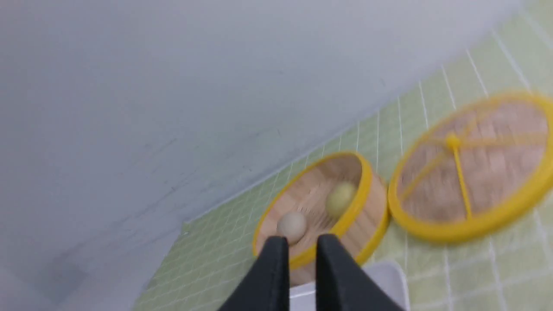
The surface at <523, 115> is 2.4 cm above the table.
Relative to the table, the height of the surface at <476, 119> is 3.5 cm.
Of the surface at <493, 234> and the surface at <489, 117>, the surface at <489, 117> is higher.
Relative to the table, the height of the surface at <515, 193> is 1.8 cm.
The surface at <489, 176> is 2.6 cm above the table.
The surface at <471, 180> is 2.8 cm above the table.
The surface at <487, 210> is 1.8 cm above the table.
